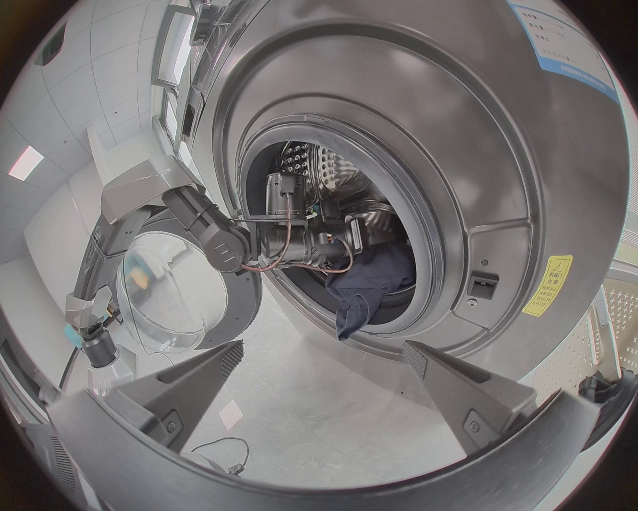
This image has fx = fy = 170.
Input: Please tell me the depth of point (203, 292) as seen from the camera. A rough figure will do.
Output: Relative to the camera, point (203, 292) sits at a depth of 32 centimeters.
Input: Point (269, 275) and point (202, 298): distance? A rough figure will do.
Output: Going straight from point (269, 275) to point (202, 298) covers 17 centimeters.
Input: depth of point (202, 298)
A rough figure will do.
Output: The distance from the camera to point (202, 298) is 32 centimeters.
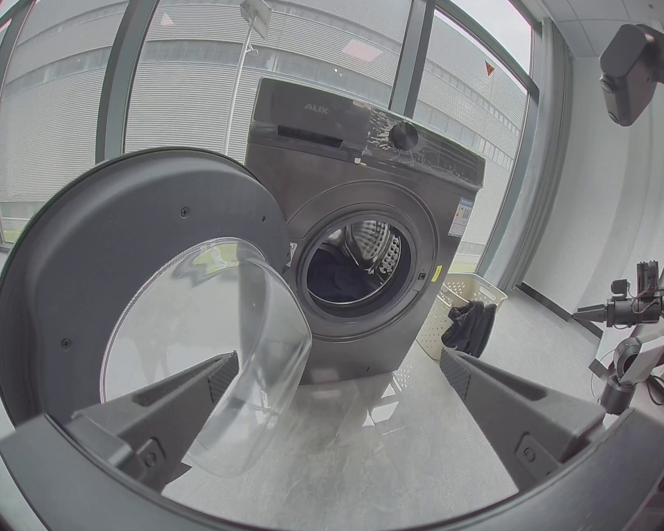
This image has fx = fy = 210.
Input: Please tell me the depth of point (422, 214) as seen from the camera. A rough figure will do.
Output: Relative to the camera, point (422, 214) sits at a depth of 48 centimeters.
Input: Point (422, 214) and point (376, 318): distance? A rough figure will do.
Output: Going straight from point (422, 214) to point (376, 318) covers 32 centimeters.
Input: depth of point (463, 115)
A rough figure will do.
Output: The distance from the camera to point (463, 115) is 113 centimeters.
